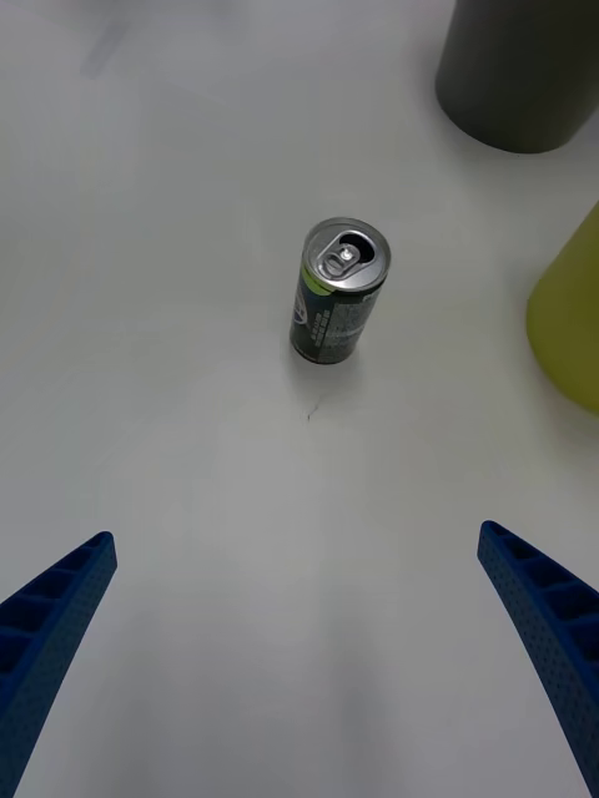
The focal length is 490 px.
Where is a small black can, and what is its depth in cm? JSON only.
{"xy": [338, 293], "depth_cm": 28.2}
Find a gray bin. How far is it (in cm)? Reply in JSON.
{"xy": [525, 69], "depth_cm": 40.1}
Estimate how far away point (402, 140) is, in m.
0.462
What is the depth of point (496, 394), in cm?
37.5
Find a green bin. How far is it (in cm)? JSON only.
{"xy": [573, 318], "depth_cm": 33.9}
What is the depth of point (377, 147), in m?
0.455
